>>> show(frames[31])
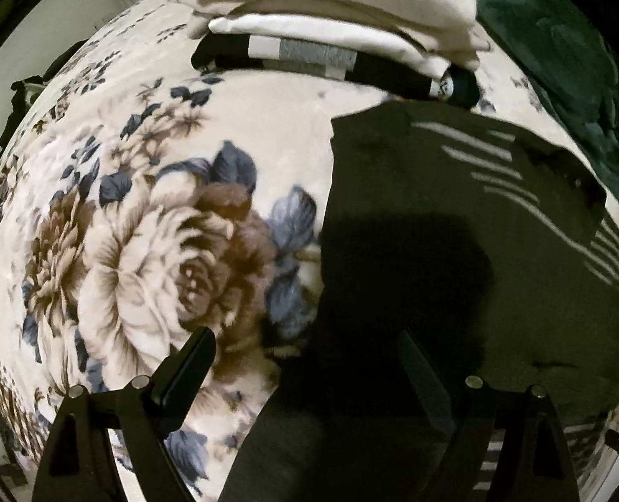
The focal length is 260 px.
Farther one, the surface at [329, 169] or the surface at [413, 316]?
The surface at [329, 169].
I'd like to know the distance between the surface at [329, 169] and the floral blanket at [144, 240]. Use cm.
14.9cm.
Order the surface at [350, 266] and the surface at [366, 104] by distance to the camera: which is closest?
The surface at [350, 266].
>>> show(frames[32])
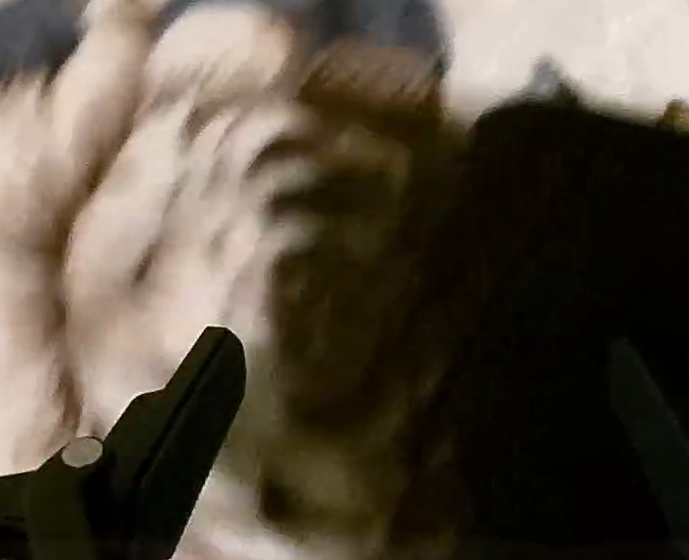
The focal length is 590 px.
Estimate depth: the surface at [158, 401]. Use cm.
9.3cm.
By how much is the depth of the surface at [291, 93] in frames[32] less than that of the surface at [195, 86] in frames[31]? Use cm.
5.0cm.
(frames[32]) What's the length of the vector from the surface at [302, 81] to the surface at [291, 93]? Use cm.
0.5cm.
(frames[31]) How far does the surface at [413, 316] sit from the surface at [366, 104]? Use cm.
18.2cm.
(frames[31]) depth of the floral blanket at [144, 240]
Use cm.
16.4cm.
